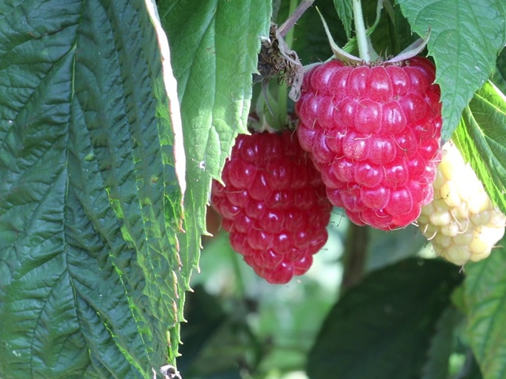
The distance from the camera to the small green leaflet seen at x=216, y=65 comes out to 18.5 centimetres.
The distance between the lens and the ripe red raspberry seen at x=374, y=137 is 18.8 centimetres.
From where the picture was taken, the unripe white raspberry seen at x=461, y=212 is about 20.4 centimetres away.
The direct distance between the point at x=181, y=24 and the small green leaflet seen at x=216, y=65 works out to 1.2 centimetres.
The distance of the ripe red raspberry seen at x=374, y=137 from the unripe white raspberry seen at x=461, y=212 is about 2.4 centimetres.
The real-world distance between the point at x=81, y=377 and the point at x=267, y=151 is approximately 4.5 centimetres.
